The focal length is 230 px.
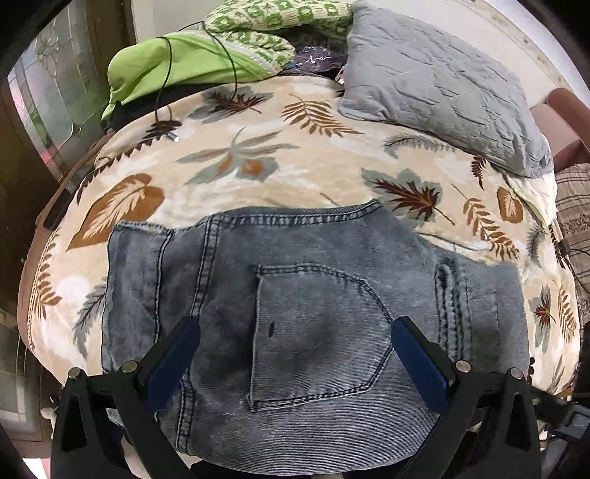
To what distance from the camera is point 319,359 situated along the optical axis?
0.515 feet

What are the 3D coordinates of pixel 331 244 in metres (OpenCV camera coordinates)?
(0.036, -0.009, 0.218)

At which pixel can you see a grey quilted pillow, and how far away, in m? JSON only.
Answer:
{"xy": [435, 85], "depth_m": 0.312}

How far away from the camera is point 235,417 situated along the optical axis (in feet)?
0.43

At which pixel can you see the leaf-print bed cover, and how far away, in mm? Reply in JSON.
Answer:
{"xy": [239, 163], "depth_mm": 293}

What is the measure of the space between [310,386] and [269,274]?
93mm

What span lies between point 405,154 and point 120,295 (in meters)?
0.46

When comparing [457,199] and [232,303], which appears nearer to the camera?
[232,303]

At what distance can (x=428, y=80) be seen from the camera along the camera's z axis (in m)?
0.31

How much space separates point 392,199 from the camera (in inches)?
11.36

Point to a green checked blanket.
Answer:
(266, 28)

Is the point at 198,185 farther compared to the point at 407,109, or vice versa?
the point at 407,109

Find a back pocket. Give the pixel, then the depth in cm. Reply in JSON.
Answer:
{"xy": [316, 332], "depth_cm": 16.2}

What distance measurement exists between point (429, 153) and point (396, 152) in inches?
3.67

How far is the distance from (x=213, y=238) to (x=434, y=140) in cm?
51.2

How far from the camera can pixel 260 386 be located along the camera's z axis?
5.47 inches

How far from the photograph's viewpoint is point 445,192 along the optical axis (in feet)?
1.04

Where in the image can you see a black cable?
(170, 61)

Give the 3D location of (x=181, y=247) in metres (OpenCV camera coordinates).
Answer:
(-0.093, -0.005, 0.172)

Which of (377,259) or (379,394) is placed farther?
(377,259)

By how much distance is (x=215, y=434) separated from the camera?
12.0 centimetres

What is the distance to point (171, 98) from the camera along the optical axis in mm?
318
